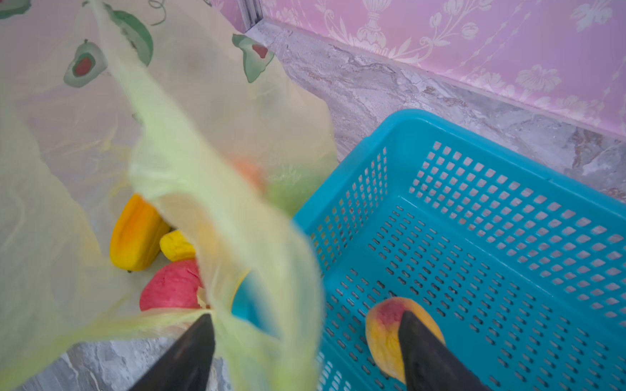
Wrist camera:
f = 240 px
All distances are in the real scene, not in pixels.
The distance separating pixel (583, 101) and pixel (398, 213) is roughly 12.7 inches.
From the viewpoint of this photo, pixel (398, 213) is 12.3 inches away.
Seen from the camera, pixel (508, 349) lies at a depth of 9.6 inches.
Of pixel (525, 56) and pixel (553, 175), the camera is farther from pixel (525, 56).
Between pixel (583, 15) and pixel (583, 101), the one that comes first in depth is pixel (583, 15).
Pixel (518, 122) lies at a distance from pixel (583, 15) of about 5.0 inches.
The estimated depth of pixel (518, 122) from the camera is 14.6 inches.
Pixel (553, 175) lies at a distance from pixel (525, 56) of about 10.2 inches.
